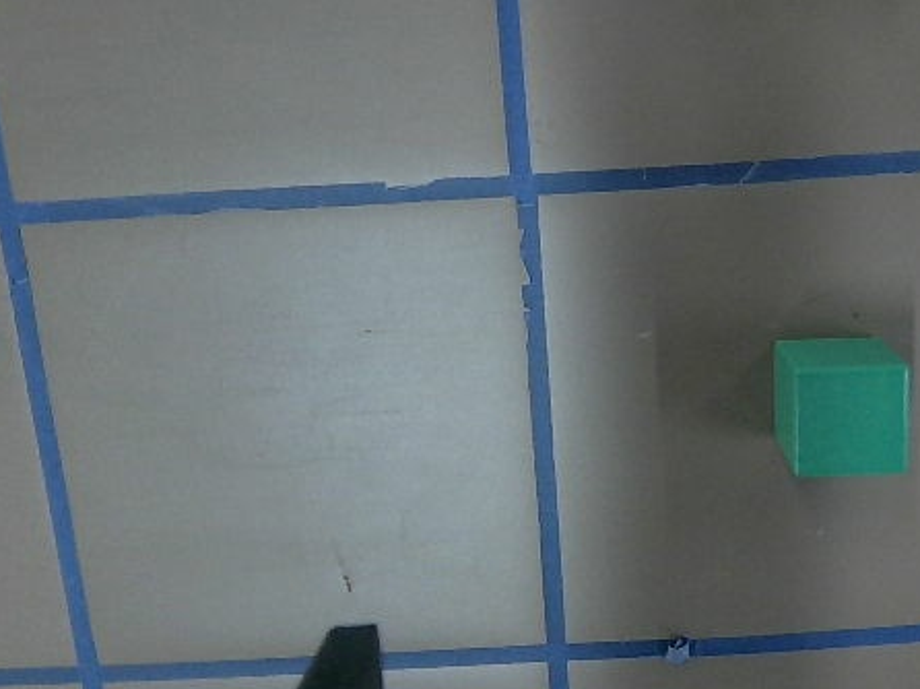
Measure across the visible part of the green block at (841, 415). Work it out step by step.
True size ≈ 6.5 cm
Edges: (841, 337), (841, 477)
Apparent size = 477 − 337 = 140 px
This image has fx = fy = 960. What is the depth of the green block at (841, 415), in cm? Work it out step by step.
Depth = focal length × true size ÷ apparent size = 960 × 6.5 ÷ 140 = 44.6 cm
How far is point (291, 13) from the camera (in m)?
0.423
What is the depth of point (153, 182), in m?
0.439
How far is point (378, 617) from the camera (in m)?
0.485
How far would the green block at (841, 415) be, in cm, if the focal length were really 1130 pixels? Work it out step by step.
Depth = focal length × true size ÷ apparent size = 1130 × 6.5 ÷ 140 = 52.5 cm
